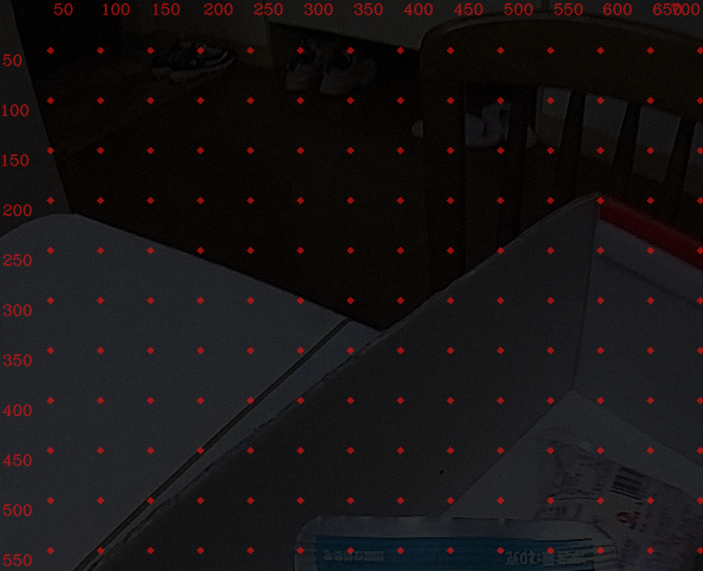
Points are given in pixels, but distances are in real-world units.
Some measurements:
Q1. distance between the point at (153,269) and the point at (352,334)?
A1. It comes to 142 millimeters.

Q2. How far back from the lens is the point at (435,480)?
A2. Maybe 296 millimeters.

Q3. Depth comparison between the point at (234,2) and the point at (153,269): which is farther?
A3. That's the point at (234,2).

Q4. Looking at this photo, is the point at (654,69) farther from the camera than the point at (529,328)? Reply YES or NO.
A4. YES

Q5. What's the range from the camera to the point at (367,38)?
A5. Around 2301 millimeters.

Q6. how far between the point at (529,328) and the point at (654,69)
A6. ~478 millimeters

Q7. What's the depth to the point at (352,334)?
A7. It's 412 millimeters away.

